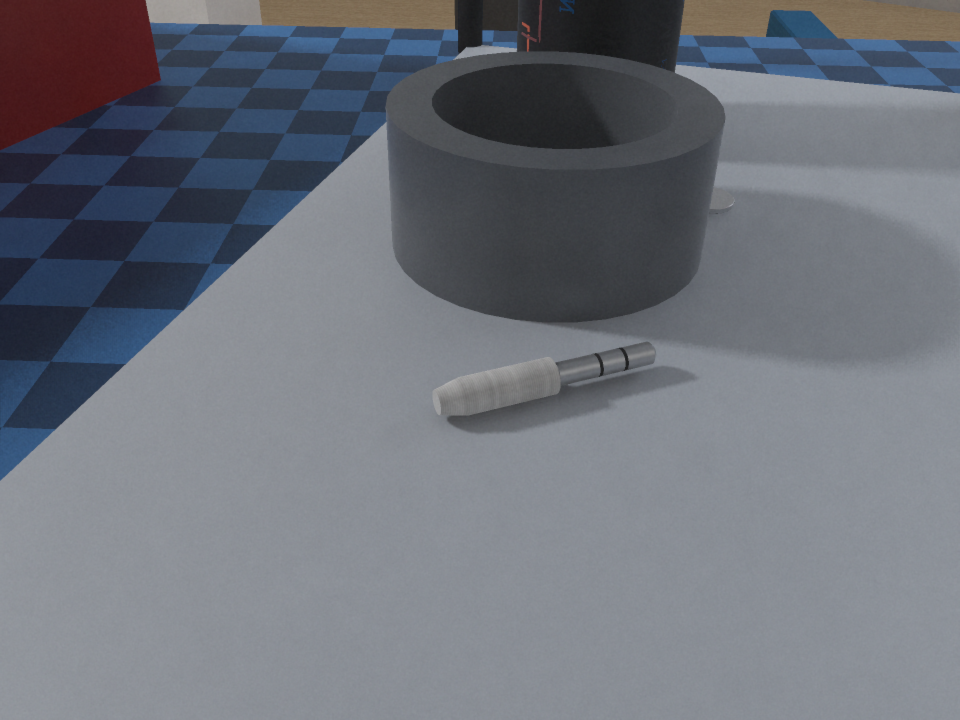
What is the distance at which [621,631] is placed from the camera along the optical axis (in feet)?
0.579

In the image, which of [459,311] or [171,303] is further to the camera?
[171,303]

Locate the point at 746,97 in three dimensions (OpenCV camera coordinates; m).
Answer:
(0.126, -0.124, 0.428)

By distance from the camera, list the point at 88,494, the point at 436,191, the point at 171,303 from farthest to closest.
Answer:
1. the point at 171,303
2. the point at 436,191
3. the point at 88,494

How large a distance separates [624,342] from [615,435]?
0.137 ft

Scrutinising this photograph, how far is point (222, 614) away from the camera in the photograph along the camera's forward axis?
0.586 feet

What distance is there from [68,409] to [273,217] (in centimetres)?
12.6

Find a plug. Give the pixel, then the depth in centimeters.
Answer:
(533,379), 23.0 centimeters

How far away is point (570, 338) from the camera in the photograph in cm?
26.0

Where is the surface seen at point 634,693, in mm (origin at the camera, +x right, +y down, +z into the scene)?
(28, 61, 165)

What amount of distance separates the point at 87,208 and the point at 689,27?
289.9 centimetres

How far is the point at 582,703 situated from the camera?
16.4cm

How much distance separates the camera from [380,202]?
0.331 metres

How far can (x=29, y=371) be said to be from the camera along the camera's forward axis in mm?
269

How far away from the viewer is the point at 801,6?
124.96 inches

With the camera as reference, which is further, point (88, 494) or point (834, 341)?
point (834, 341)

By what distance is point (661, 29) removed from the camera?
0.347 metres

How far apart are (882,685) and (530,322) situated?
13.6 cm
